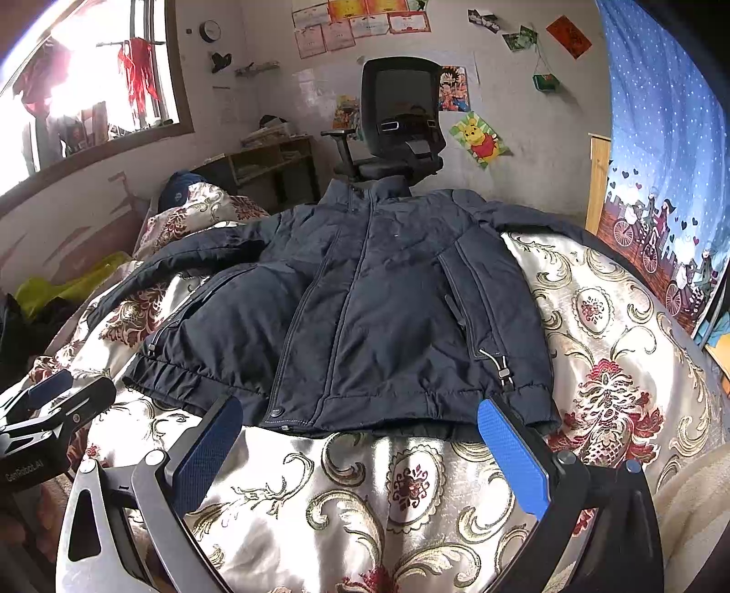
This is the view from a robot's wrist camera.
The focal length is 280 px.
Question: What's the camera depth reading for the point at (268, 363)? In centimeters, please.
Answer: 32.3

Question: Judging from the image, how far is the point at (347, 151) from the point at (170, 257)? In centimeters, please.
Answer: 95.0

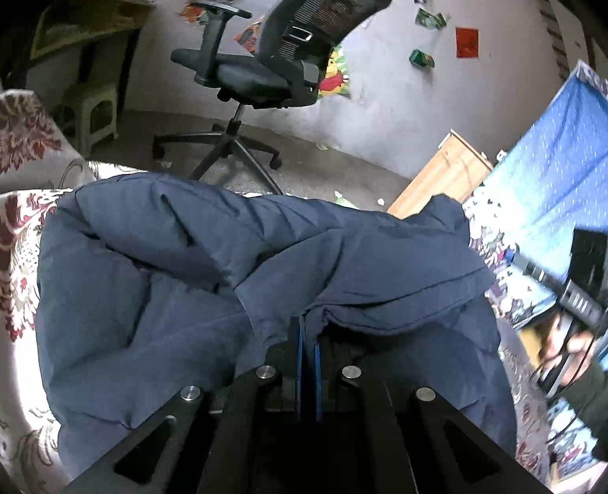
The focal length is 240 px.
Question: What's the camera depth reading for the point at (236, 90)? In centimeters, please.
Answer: 56.1

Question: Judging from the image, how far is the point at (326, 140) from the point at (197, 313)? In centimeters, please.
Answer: 181.8

